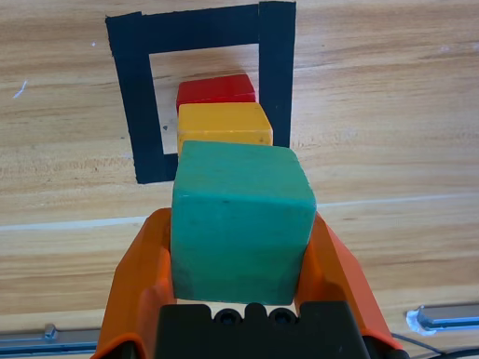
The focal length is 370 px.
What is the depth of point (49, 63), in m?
0.208
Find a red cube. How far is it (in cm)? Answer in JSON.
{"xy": [215, 90], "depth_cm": 19.1}
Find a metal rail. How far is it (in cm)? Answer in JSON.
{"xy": [460, 318], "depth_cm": 30.7}
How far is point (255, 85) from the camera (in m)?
0.216
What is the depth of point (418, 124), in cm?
23.0
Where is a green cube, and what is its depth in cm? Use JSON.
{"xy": [240, 219], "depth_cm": 10.3}
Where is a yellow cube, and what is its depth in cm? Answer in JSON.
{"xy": [223, 126], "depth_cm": 14.8}
